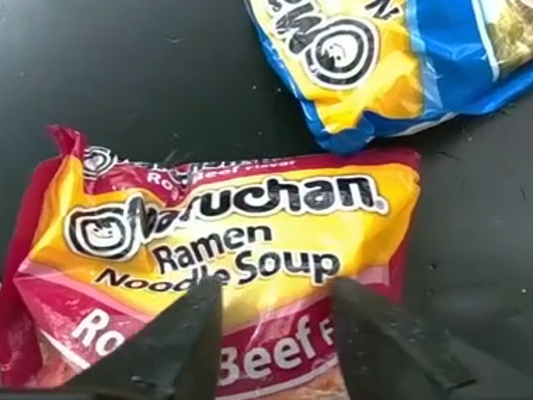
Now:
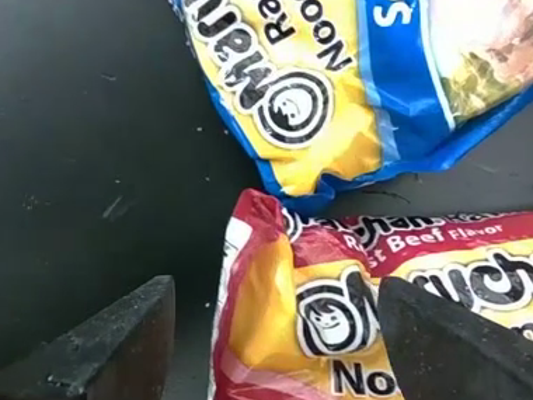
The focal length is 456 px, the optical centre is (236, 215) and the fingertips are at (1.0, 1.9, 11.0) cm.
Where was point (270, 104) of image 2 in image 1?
[317, 48]
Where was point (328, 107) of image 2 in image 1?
[374, 52]
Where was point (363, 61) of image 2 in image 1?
[410, 9]
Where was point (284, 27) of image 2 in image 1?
out of view
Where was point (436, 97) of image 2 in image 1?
[481, 42]
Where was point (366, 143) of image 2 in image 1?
[408, 88]
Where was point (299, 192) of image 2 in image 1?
[341, 129]
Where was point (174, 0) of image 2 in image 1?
out of view
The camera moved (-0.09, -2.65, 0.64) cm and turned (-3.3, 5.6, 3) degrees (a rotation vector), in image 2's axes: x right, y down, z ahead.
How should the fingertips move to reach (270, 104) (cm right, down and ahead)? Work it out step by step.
Same point in image 1: (317, 48)
Lens distortion: small
Corrected for the turn = (317, 48) rotated by (3.3, -5.6, -3) degrees = (263, 17)
Parallax in y = 17 - 104 = -87 px
Pixels from centre = 17 - 215 = -198 px
Depth = (focal length · move down - pixels from centre · move ahead) / parallax = (456 · (-2.65) - (-198) · 0.64) / (-87) = (-1208.4 - (-126.72)) / (-87) = -1081.68 / (-87) = 12.4 cm
Right of the camera = (x - centre x) · depth / focal length = (270 - 236) · 12.4 / 456 = 0.9 cm
Down from the camera = (y - centre y) · depth / focal length = (104 - 215) · 12.4 / 456 = -3.0 cm
From the fingertips = (right, down, depth) - fingertips = (0.9, -3.0, 12.4) - (1.0, 1.9, 11.0) = (-0.1, -4.9, 1.4) cm
Would closing now pinch that exact spot? no
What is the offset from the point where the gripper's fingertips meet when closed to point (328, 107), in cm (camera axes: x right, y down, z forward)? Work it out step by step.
Same point in image 1: (374, 52)
Lens distortion: small
Corrected for the turn = (374, 52) rotated by (3.3, -5.6, -3) degrees = (320, 20)
Parallax in y = 20 - 107 = -87 px
Pixels from centre = 20 - 215 = -195 px
Depth = (focal length · move down - pixels from centre · move ahead) / parallax = (456 · (-2.65) - (-195) · 0.64) / (-87) = (-1208.4 - (-124.8)) / (-87) = -1083.6 / (-87) = 12.5 cm
Right of the camera = (x - centre x) · depth / focal length = (328 - 236) · 12.5 / 456 = 2.5 cm
Down from the camera = (y - centre y) · depth / focal length = (107 - 215) · 12.5 / 456 = -3.0 cm
From the fingertips = (right, down, depth) - fingertips = (2.5, -3.0, 12.5) - (1.0, 1.9, 11.0) = (1.5, -4.9, 1.5) cm
Would closing now pinch that exact spot? no
